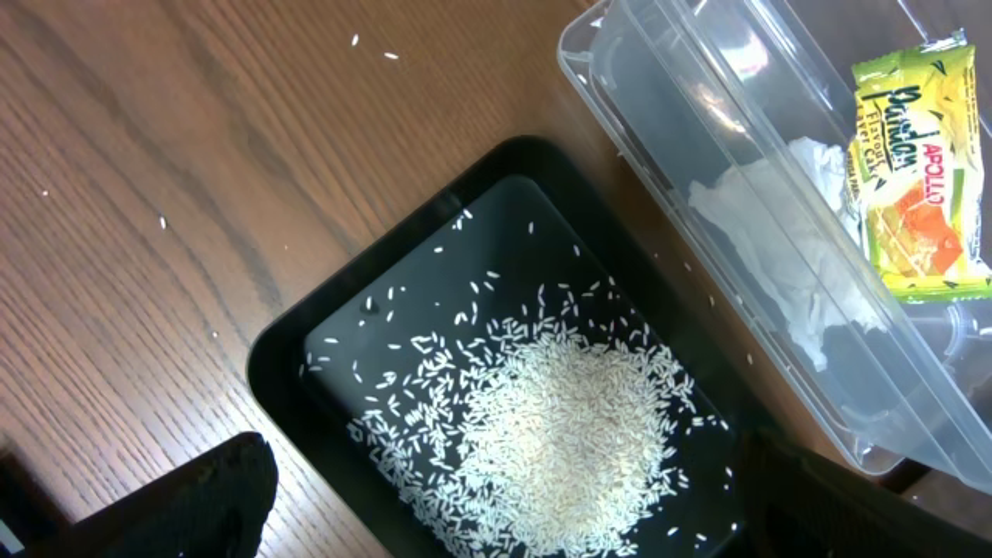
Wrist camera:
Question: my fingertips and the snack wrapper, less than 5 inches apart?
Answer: No.

